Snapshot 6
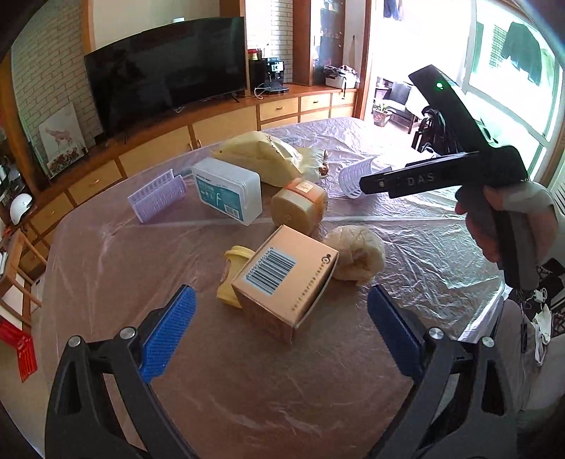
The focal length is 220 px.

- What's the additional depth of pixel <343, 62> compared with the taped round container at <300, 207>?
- 177.0cm
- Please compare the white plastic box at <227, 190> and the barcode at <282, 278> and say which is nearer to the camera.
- the barcode
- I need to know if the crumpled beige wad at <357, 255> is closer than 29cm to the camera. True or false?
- true
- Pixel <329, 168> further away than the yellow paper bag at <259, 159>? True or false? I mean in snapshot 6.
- true
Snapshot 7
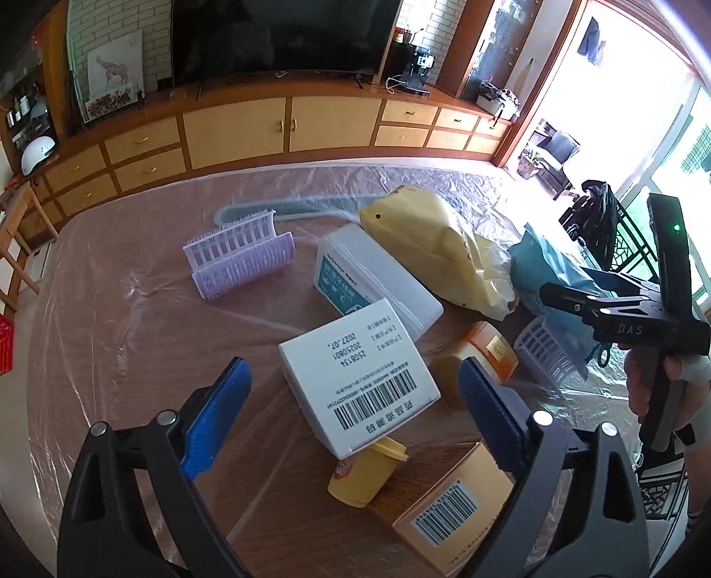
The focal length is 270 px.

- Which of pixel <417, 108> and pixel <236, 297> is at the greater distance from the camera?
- pixel <417, 108>
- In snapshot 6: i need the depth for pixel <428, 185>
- 13.3cm
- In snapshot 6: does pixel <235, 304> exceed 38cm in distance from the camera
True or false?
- false
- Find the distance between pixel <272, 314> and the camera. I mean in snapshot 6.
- 11.2cm
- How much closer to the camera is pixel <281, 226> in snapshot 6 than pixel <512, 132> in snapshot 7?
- 170.9cm
